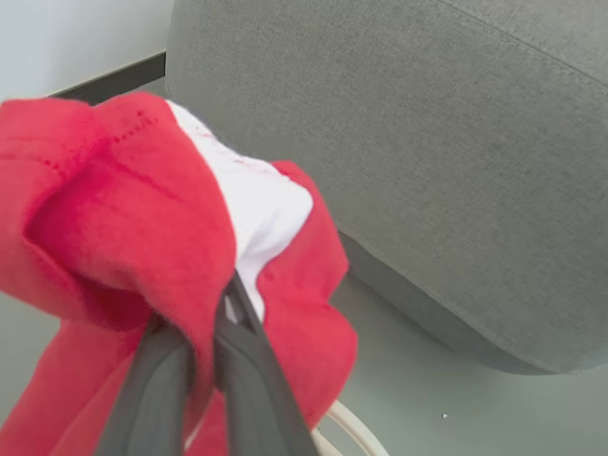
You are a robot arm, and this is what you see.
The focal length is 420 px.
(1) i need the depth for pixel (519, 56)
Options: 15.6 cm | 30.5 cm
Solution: 30.5 cm
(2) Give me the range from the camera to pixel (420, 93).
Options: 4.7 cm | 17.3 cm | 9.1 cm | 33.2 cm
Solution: 33.2 cm
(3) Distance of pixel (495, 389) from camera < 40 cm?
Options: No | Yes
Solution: No
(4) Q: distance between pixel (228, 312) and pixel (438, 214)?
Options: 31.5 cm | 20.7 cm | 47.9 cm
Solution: 31.5 cm
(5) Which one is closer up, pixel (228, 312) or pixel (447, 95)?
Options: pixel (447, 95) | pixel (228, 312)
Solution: pixel (228, 312)
